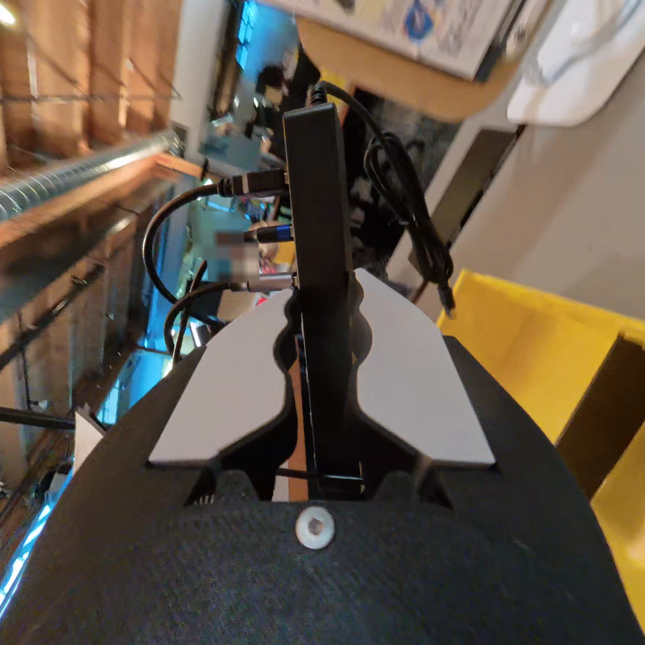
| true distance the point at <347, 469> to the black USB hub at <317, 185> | 125mm |
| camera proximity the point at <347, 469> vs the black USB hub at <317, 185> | the black USB hub at <317, 185> |
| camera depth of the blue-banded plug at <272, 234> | 143mm |
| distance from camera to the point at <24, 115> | 3218mm |
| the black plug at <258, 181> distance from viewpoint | 136mm |
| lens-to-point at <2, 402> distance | 4009mm |
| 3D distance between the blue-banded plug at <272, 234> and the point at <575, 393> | 321mm |
